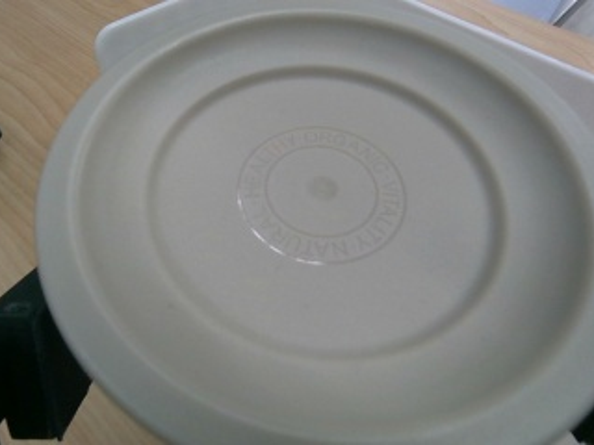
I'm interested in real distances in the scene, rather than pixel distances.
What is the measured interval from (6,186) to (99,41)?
0.120m

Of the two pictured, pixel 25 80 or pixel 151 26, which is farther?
pixel 25 80

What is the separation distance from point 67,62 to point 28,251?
174 mm

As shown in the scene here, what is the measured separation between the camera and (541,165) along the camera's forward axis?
8.4cm

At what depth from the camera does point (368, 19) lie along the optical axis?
0.094m

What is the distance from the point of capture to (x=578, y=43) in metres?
0.363

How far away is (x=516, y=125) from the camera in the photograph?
0.288 ft

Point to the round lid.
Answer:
(333,230)

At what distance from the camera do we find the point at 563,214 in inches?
3.09

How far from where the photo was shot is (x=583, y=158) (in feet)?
0.268

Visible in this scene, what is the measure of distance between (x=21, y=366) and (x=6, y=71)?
314 millimetres

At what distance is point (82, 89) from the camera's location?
10.89 inches

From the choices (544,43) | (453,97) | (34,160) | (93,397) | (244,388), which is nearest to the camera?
(244,388)

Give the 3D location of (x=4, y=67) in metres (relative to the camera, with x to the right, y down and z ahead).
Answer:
(-0.222, -0.118, 0.285)

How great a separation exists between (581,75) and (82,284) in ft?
0.629

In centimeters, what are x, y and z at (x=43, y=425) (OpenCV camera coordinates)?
(-4.3, 3.4, 6.4)

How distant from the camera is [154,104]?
84mm

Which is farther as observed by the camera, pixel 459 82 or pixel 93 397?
pixel 93 397
